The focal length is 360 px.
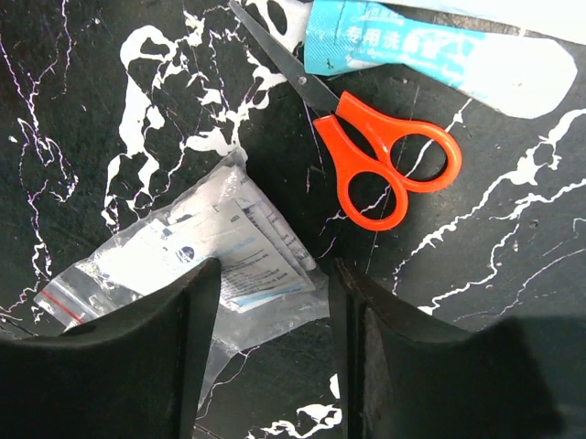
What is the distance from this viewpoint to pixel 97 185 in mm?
159

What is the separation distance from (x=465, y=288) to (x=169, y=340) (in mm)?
116

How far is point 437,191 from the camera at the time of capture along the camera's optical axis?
126 millimetres

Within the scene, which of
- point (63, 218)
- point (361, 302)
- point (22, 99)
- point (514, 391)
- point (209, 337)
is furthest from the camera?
point (63, 218)

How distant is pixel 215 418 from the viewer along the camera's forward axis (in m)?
0.234

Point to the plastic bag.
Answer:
[197,257]

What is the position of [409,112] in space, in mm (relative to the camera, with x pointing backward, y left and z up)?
(-115, -37, 36)

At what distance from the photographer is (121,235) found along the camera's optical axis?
0.167 meters

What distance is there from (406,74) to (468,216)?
5.5 centimetres

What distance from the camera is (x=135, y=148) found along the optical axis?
0.476 ft

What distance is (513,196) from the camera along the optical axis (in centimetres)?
12.1

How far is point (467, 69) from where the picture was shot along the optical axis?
0.099 metres

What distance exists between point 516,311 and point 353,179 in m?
0.086

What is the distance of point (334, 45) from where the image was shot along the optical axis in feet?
0.343

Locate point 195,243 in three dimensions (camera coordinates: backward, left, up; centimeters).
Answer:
(-14.5, 4.0, -0.8)

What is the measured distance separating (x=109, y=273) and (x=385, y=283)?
134 millimetres

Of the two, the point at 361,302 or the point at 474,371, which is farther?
the point at 361,302

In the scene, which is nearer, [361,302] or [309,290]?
[361,302]
